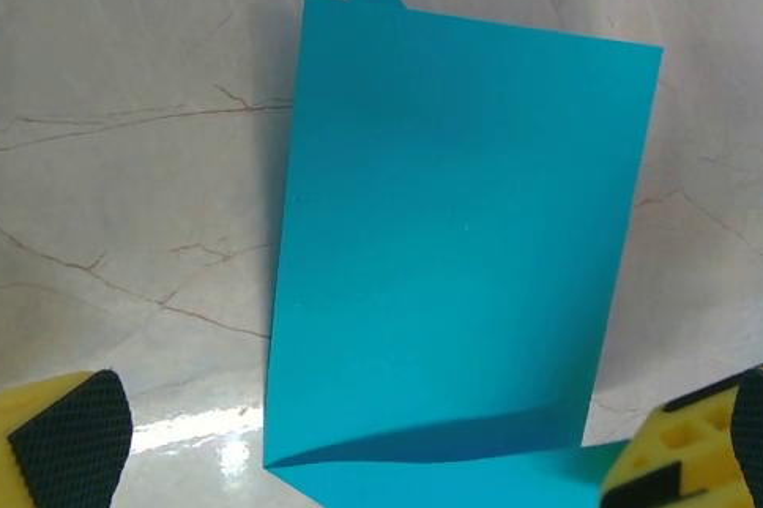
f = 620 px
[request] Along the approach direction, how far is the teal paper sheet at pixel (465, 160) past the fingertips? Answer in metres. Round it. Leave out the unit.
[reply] 0.06
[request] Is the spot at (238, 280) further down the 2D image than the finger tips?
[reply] no
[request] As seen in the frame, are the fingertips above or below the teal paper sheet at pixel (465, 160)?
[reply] below
